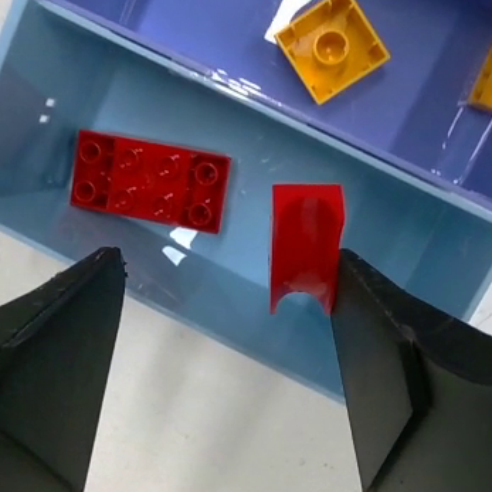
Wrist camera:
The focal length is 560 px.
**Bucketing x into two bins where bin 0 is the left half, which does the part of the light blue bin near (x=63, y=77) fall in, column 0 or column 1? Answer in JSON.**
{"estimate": "column 0"}

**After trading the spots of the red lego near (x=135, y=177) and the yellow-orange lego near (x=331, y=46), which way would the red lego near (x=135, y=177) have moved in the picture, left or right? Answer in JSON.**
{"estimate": "right"}

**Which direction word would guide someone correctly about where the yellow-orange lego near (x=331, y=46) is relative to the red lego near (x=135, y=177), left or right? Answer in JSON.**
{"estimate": "right"}

